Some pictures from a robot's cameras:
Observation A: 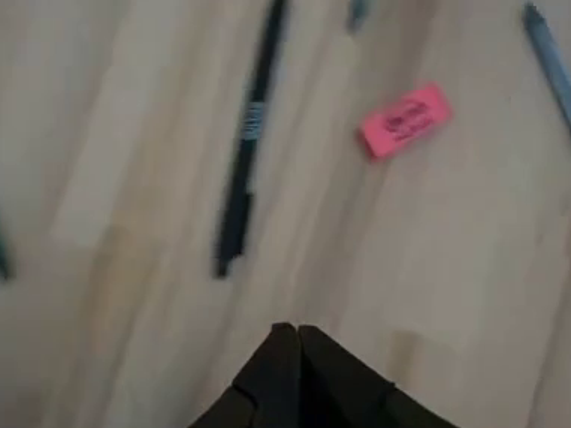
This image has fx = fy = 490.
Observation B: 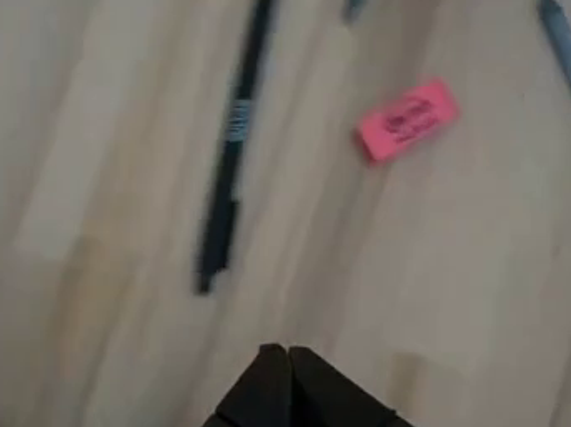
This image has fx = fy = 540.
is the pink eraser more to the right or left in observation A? right
